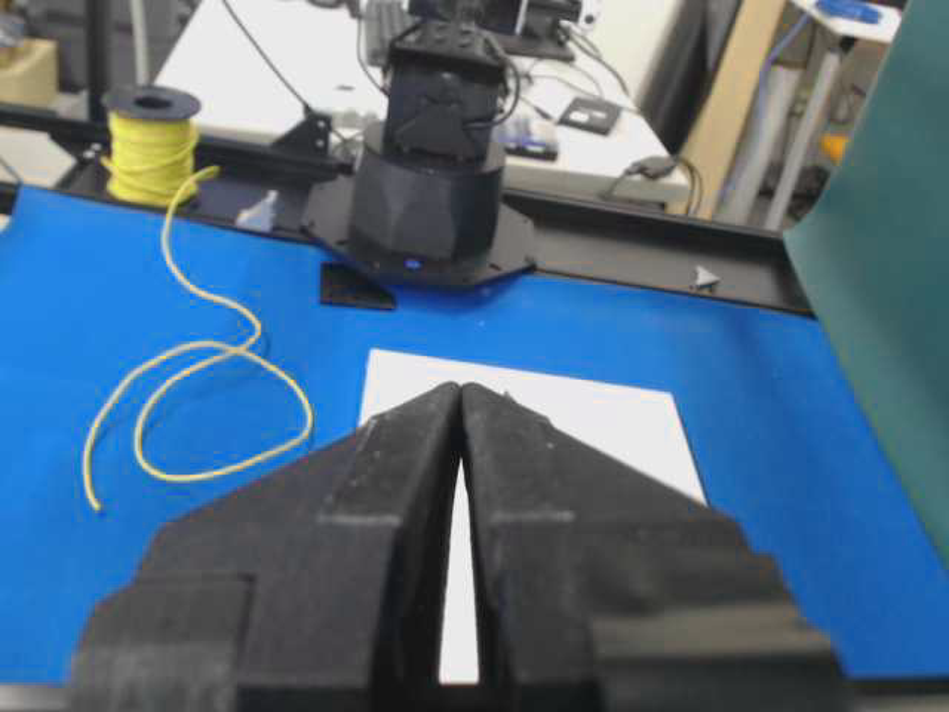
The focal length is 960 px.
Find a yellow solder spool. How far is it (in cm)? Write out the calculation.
Location: (150, 141)
Endpoints: (153, 86), (153, 206)
Span in pixels = 206 − 86 = 120 px
Physical span ≈ 10.3 cm
Depth = focal length × physical span / span in pixels = 960 × 10.3 / 120 = 82.4 cm
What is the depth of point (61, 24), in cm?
300.1
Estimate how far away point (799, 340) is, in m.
0.82
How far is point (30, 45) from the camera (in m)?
2.82
